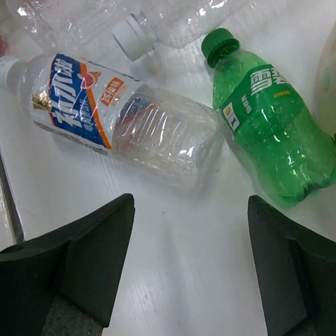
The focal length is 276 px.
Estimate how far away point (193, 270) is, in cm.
24.4
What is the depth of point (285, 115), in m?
0.190
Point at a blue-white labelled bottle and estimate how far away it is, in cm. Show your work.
Pixel: (110, 111)
Edges: (89, 146), (122, 73)
Apparent size = sqrt((122 - 89)**2 + (146 - 73)**2) = 80 px
True size ~ 6.0 cm
Distance from the camera = focal length * true size / apparent size = 276 * 6.0 / 80 = 20.7 cm
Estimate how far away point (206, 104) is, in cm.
25.4
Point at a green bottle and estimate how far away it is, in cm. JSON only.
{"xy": [277, 140], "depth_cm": 19.1}
